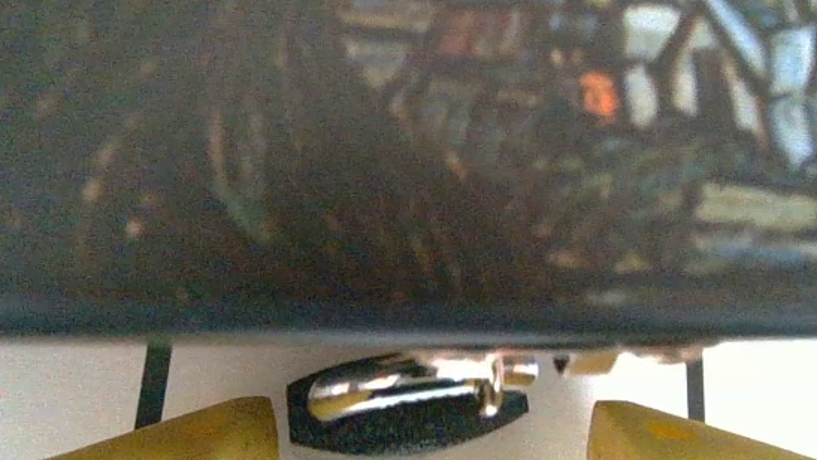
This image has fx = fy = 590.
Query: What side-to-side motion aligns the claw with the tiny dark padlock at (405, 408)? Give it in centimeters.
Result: left by 0.4 cm
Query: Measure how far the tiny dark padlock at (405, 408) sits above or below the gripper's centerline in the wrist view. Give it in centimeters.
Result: up by 0.3 cm
